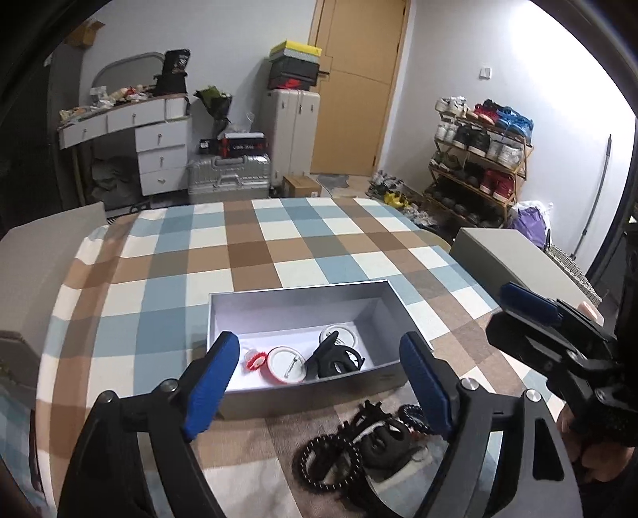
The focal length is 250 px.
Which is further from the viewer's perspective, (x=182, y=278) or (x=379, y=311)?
(x=182, y=278)

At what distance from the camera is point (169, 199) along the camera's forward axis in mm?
1371

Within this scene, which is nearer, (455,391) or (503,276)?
(455,391)

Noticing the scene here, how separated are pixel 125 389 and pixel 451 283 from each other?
1.606 ft

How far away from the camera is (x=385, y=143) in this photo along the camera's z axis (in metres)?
2.186

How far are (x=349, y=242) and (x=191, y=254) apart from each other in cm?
27.0

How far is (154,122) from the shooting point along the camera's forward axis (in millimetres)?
1004

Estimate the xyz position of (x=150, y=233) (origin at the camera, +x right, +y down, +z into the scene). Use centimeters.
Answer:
(-31.2, -7.3, 37.3)

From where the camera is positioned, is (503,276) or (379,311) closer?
(379,311)

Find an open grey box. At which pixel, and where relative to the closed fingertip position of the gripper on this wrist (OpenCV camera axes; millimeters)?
(295,297), offset (-23, -11, 105)

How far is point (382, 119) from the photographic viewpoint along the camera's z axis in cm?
201.6

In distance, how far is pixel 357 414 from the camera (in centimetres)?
19.3

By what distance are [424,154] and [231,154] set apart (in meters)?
1.594

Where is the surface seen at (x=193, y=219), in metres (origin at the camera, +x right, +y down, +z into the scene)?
(-0.248, -0.105, 0.429)

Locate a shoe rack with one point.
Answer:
(474, 159)

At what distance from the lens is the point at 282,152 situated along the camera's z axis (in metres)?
1.436

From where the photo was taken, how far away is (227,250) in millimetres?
367

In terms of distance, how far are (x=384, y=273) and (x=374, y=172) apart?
2.297 metres

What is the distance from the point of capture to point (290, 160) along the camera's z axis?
4.905 ft
